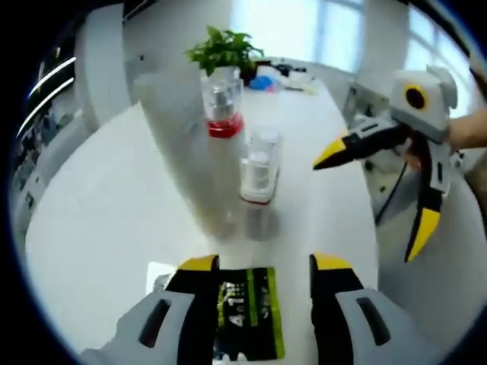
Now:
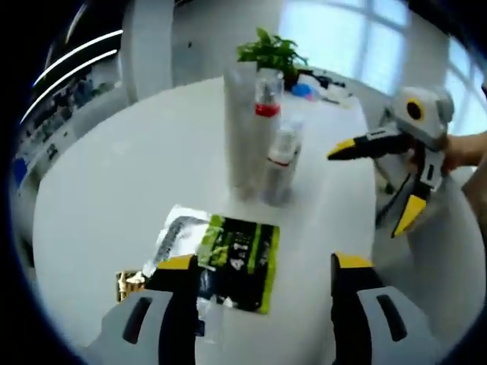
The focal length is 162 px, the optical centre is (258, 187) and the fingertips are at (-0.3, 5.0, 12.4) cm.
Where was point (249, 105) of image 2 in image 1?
[200, 126]
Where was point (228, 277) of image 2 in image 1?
[233, 335]
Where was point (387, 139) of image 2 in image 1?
[382, 133]
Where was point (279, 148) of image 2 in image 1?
[254, 184]
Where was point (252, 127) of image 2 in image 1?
[211, 154]
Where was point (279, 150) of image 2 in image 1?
[254, 187]
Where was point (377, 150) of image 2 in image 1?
[370, 148]
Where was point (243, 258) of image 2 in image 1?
[243, 312]
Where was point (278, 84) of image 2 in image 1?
[235, 86]
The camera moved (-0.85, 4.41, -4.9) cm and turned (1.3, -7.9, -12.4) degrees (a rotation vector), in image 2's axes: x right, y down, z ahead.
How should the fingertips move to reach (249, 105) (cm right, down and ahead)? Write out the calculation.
Match in image 1: (200, 126)
Lens distortion: too large to triangulate
Depth by eye ~ 15.8 cm
Right of the camera ~ -1.0 cm
Down from the camera ~ -8.8 cm
Offset = (right, down, depth) - fingertips = (-1.0, -8.8, 15.8) - (-0.3, 5.0, 12.4) = (-0.7, -13.8, 3.4) cm
If I closed now, would that point be between the fingertips? no
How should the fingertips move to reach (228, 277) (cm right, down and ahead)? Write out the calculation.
Match in image 1: (233, 335)
Lens distortion: too large to triangulate
Depth by eye ~ 16.1 cm
Right of the camera ~ -3.5 cm
Down from the camera ~ 10.3 cm
Offset = (right, down, depth) - fingertips = (-3.5, 10.3, 16.1) - (-0.3, 5.0, 12.4) = (-3.2, 5.3, 3.7) cm
If I closed now, would that point be between the fingertips? no
